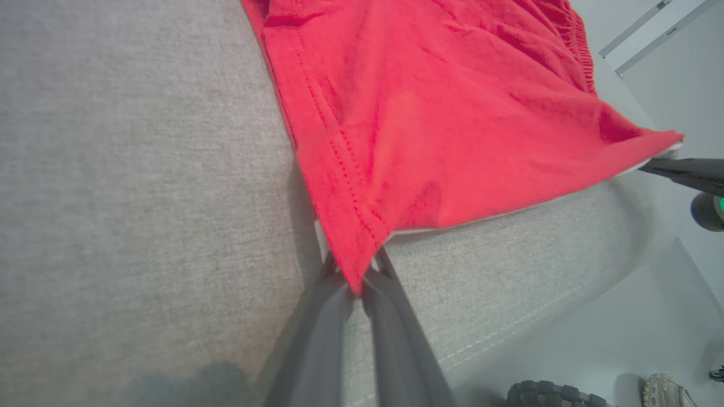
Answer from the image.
Which sits in front relative to the camera, pixel column 371, row 125 or pixel column 478, row 272?
pixel column 371, row 125

Which sits in front relative to the camera, pixel column 306, row 69 or pixel column 96, row 217?
pixel column 96, row 217

Which sits in front relative to the camera, pixel column 437, row 232 or pixel column 513, row 73?
pixel column 437, row 232

Work out how far pixel column 618, row 159 is from the camera's viewpoint.
7.1 in

